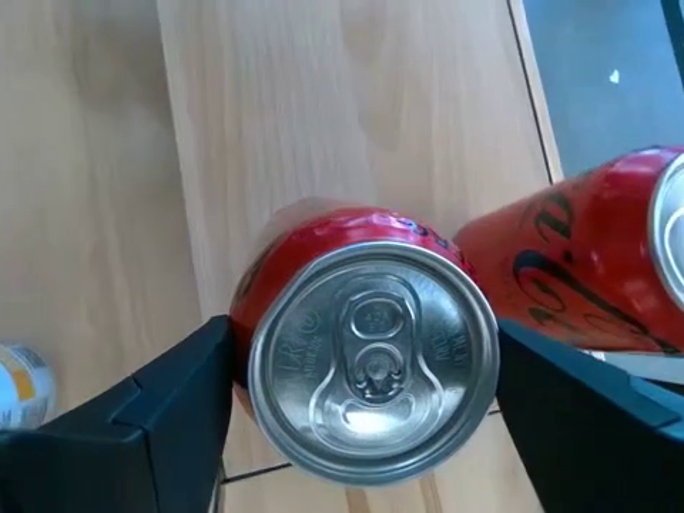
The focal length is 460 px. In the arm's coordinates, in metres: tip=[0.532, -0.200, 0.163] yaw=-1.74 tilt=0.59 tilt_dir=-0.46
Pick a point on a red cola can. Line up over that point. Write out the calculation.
Red cola can: at (366, 358)
Spot straight below the gripper: (373, 336)
Offset right in the image: about -0.006 m
Offset up in the image: about -0.005 m
Image right, in the arm's axes = (cos(yaw), sin(yaw)) = (cos(-1.74), sin(-1.74)) = (-0.168, -0.986)
Image up, in the arm's axes = (-sin(yaw), cos(yaw)) = (0.986, -0.168)
Move = offset right * image right + offset up * image up = -0.006 * (-0.168, -0.986) + (-0.005) * (0.986, -0.168) = (-0.004, 0.007) m
Target = tip + move = (0.532, -0.200) + (-0.004, 0.007) = (0.528, -0.193) m
Distance to move = sqrt((-0.004)^2 + 0.007^2) = 0.008 m
Already lined up (within 0.02 m)? 0.008 < 0.02, so yes
